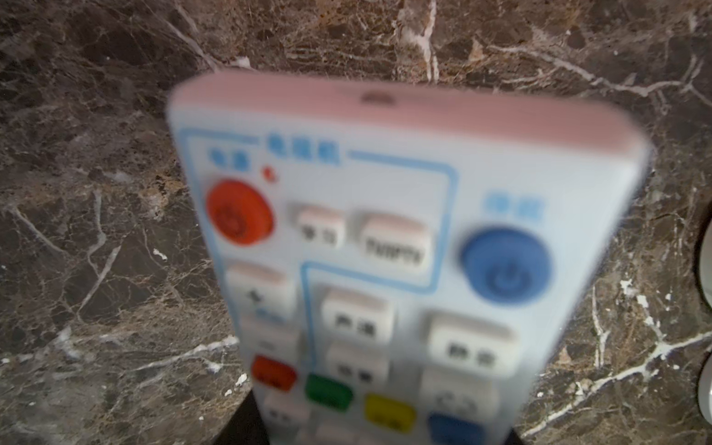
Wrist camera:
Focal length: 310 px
Question: How far does point (365, 57) sit from point (47, 351)? Use cm.
Answer: My estimate is 26.6 centimetres.

Question: Need depth of point (620, 392) from the camera. Use cm.
Answer: Point (620, 392) sits about 28.2 centimetres away.

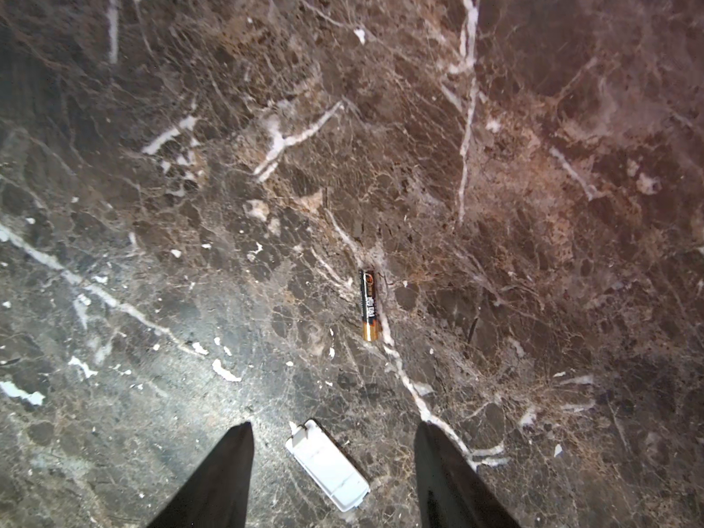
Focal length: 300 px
Question: How far does point (647, 199) sit from point (324, 161)? Use cm.
Answer: My estimate is 21.6 centimetres.

Question: Need depth of point (324, 161) from the camera. Use cm.
Answer: Point (324, 161) sits about 19.3 centimetres away.

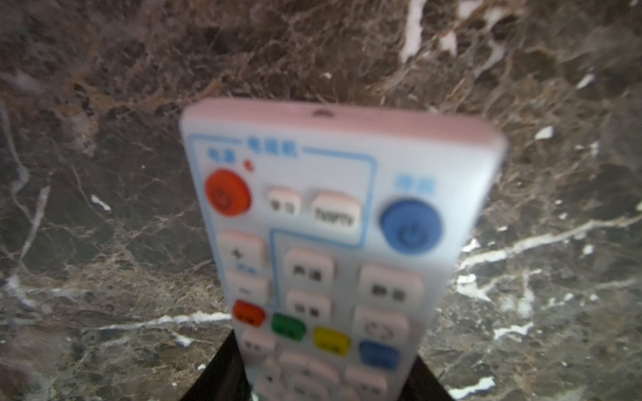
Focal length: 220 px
Question: How far does point (88, 208) sit from point (79, 386)? Use cm.
Answer: My estimate is 11.8 centimetres.

Question: Need depth of point (337, 47) from the camera. Use cm.
Answer: Point (337, 47) sits about 8.3 centimetres away.

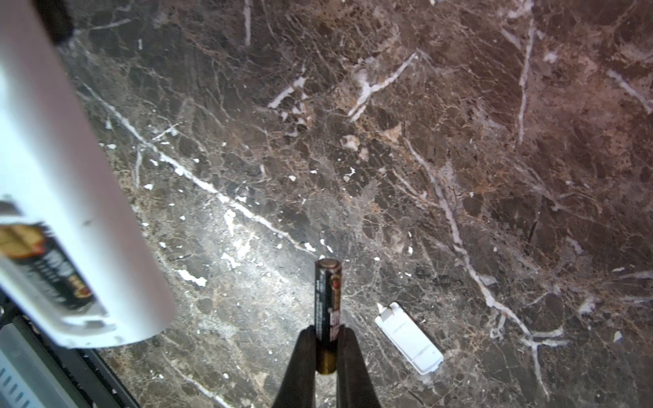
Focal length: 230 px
Question: How far does point (244, 247) sit from point (565, 238)? Use cm.
Answer: My estimate is 26.9 centimetres.

Question: Need depth of point (244, 247) from the camera. Use cm.
Answer: Point (244, 247) sits about 21.6 centimetres away.

